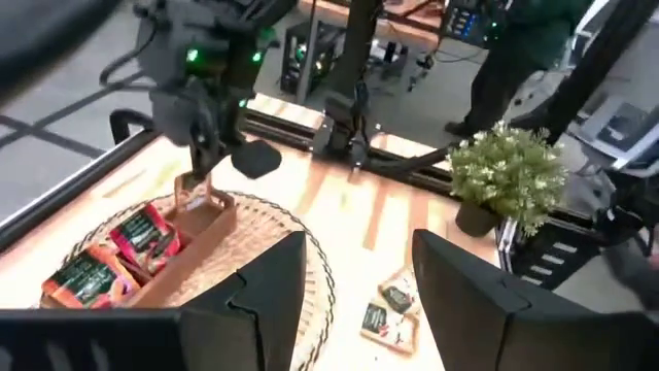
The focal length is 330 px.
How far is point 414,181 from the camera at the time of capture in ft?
2.380

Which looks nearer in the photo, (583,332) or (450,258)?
(583,332)

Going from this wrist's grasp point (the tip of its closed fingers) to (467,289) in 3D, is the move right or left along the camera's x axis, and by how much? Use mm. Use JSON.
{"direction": "right", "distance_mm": 19}

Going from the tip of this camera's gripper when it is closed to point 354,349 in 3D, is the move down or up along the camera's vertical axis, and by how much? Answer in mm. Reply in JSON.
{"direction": "down", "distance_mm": 194}

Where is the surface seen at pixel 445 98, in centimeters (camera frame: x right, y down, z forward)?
(107.0, -84.8, 312.7)

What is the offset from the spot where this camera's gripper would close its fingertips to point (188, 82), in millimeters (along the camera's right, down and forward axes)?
(-151, -123, 217)

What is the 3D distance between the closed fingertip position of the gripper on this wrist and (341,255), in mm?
453

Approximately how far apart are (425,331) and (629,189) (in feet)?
1.731

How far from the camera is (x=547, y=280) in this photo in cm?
77.4

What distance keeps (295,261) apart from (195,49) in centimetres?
29.0

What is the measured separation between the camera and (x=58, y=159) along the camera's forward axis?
1612 mm

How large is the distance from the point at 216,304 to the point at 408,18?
2.015 meters

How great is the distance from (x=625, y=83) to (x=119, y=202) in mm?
2439

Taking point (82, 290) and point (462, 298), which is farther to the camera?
point (82, 290)

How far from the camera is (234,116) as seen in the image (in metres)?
0.395

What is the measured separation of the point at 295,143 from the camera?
0.744 metres

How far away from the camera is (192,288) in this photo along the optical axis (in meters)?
0.455

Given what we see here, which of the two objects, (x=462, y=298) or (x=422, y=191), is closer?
(x=462, y=298)

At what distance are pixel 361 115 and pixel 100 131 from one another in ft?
5.855

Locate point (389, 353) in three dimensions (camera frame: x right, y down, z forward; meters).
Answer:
(0.078, 0.222, 0.445)

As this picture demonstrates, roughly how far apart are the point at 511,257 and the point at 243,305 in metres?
0.703

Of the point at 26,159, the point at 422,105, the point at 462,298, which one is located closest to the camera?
the point at 462,298

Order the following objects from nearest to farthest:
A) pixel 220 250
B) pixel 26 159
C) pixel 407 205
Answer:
pixel 220 250 → pixel 407 205 → pixel 26 159

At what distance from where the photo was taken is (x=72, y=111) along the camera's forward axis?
1901 millimetres

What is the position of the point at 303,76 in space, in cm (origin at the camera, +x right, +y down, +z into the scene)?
(-18.1, -71.4, 212.9)

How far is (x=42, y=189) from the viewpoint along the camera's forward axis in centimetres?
146.4

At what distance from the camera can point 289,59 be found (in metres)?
2.431
